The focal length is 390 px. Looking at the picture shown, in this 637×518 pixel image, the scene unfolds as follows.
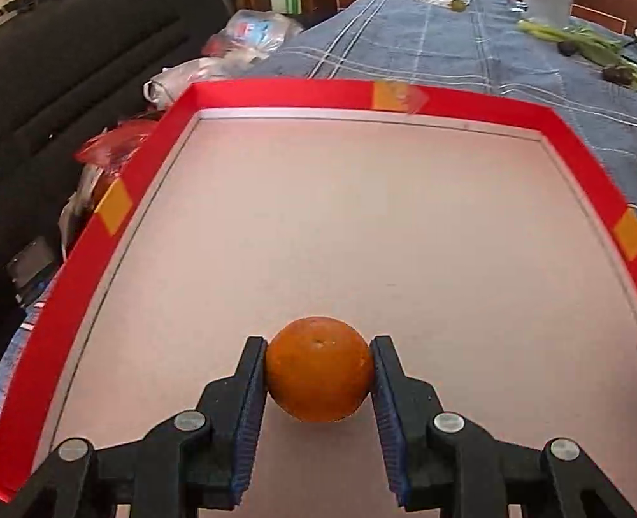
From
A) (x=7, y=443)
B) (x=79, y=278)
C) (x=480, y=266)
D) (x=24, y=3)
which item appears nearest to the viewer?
(x=7, y=443)

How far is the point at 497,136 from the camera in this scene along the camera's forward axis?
0.798ft

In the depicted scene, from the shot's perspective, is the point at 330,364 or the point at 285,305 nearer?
the point at 330,364

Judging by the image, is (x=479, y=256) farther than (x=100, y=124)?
No

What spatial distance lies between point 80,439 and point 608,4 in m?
1.39

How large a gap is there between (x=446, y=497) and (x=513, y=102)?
0.809 ft

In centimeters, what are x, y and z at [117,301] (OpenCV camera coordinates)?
(-8.7, 1.9, 15.4)

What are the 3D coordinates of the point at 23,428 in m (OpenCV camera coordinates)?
(-0.105, 0.061, 0.101)

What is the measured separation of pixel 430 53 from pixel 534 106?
18.1cm

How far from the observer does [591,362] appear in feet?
0.43

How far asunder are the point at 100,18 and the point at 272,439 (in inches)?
41.03

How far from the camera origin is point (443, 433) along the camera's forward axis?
0.243ft

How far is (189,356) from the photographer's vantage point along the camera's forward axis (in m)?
0.14

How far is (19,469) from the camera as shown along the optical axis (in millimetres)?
92

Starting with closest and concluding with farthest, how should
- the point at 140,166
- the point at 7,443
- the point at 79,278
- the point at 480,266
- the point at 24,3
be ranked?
the point at 7,443 < the point at 79,278 < the point at 480,266 < the point at 140,166 < the point at 24,3

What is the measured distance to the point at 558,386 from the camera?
12.7 centimetres

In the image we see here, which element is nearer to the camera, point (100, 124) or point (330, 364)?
point (330, 364)

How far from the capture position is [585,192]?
197 mm

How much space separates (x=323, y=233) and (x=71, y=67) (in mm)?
875

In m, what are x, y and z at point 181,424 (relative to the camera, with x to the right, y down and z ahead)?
(-0.030, 0.036, 0.077)

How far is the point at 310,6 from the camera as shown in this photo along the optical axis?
1190 mm

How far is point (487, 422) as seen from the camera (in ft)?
0.39

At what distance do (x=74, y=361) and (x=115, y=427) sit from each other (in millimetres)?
36
